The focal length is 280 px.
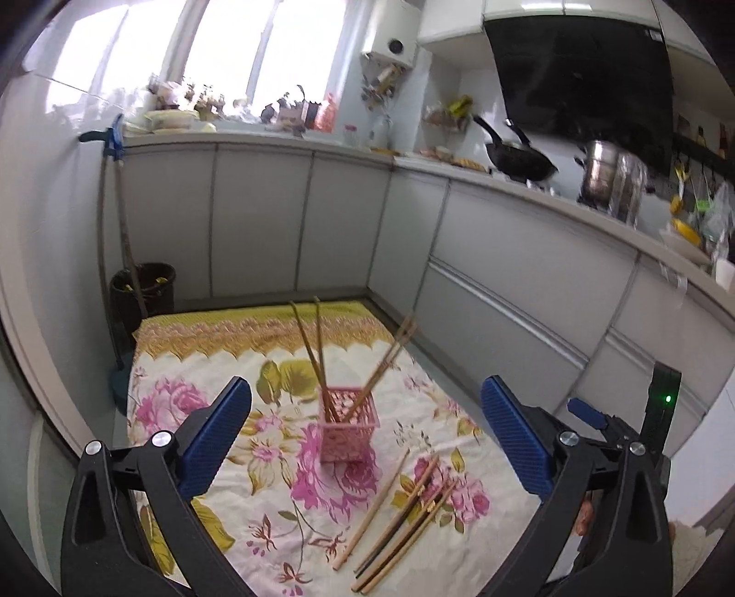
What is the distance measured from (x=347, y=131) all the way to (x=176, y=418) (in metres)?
1.711

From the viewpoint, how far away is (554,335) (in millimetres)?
693

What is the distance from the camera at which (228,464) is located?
321 mm

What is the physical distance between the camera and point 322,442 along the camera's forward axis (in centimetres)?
34.4

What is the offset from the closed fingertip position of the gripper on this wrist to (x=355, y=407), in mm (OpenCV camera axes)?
(-18, 122, 265)

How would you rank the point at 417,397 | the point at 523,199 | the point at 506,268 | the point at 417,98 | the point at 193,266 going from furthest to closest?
the point at 417,98 > the point at 193,266 > the point at 506,268 > the point at 523,199 > the point at 417,397

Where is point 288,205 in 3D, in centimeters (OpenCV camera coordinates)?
(-32.9, -39.3, 110.2)

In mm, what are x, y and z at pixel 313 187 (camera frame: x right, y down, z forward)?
(-229, -477, 1116)

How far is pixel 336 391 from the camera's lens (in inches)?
15.49

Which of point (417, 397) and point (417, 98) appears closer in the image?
point (417, 397)

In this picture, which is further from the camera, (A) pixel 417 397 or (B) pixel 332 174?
(B) pixel 332 174

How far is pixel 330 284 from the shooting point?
4.626 ft

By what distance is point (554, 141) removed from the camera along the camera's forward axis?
99.4 centimetres

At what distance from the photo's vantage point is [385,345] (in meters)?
0.672

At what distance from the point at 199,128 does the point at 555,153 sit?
5.554 feet

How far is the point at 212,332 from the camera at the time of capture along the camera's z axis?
55.4 centimetres

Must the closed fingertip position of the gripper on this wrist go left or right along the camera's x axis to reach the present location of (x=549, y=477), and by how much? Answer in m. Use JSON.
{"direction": "right", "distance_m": 0.051}

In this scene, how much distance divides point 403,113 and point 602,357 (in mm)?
1691

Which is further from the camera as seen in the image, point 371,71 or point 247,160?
point 371,71

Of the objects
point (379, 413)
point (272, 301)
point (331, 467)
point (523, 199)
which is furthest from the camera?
point (272, 301)

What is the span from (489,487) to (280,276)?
3.769 ft

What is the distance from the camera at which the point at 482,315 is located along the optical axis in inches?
36.23

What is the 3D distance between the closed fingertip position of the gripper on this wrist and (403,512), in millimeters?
319

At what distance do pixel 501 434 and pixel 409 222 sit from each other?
1.182 meters

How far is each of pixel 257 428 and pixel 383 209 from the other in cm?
117.8

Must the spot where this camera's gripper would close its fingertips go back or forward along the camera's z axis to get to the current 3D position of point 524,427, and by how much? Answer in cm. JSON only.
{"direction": "back", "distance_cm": 5.5}

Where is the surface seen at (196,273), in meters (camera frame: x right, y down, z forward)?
(-0.713, -0.111, 1.021)
